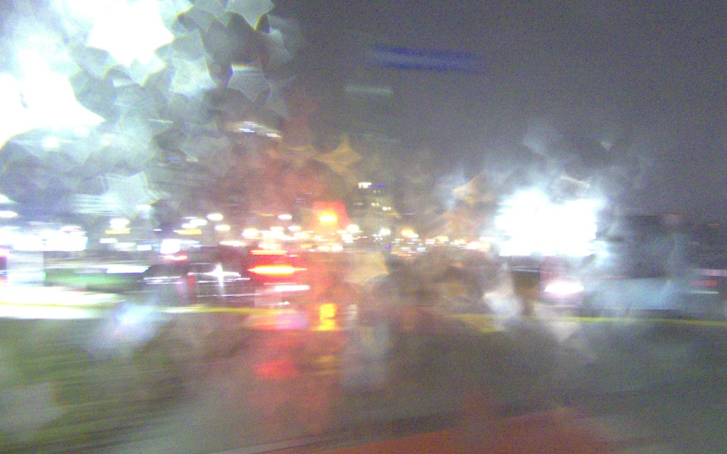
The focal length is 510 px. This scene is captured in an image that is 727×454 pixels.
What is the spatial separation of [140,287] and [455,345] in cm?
954

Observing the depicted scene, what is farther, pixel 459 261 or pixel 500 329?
pixel 459 261

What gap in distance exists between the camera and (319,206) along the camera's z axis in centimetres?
6590

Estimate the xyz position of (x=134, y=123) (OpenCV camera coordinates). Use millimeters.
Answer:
(-7437, -3231, 17617)

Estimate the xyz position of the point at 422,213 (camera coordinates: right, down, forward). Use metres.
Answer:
(2.29, -0.52, 19.58)

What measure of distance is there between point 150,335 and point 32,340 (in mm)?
1328

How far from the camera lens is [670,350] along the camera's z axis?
636cm

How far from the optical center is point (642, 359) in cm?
600

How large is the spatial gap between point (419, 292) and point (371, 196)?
11173mm

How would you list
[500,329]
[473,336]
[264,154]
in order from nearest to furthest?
1. [473,336]
2. [500,329]
3. [264,154]

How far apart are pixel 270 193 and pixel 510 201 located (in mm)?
41540

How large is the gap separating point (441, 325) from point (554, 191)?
11.7 feet

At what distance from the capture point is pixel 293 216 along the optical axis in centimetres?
5567

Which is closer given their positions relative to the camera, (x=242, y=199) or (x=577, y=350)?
(x=577, y=350)

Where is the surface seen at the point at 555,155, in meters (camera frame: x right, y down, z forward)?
(3.91, -1.40, 10.16)

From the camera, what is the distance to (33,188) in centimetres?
1241

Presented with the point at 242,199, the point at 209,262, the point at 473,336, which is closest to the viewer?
the point at 473,336

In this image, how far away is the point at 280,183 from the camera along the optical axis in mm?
56032

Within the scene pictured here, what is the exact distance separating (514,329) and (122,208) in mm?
33523

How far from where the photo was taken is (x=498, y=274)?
18.3 meters

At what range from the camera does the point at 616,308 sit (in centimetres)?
1139

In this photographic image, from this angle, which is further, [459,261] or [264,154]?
[264,154]

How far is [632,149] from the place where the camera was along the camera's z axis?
1823cm
